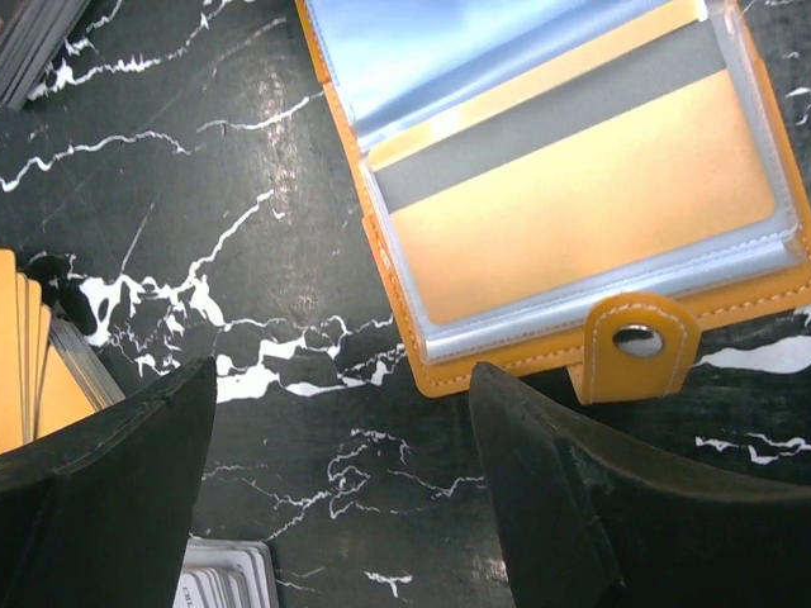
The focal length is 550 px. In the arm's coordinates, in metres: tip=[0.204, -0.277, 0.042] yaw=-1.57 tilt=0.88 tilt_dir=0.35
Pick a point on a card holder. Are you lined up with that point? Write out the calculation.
Card holder: at (577, 189)
Spot straight below the gripper: (374, 358)
Offset right in the image ≈ 0.059 m
Offset up in the image ≈ 0.049 m
Image right, in the arm's axes = (cos(yaw), sin(yaw)) = (cos(-1.57), sin(-1.57)) = (0.001, -1.000)
Image up, in the arm's axes = (-sin(yaw), cos(yaw)) = (1.000, 0.001)
Move = offset right × image right + offset up × image up = 0.059 × (0.001, -1.000) + 0.049 × (1.000, 0.001) = (0.049, -0.059) m
Goal = tip + move = (0.204, -0.277) + (0.049, -0.059) = (0.253, -0.336) m
Length of the move = √(0.049² + (-0.059)²) = 0.077 m
Lined up (within 0.02 m)? 0.077 ≥ 0.02, so no
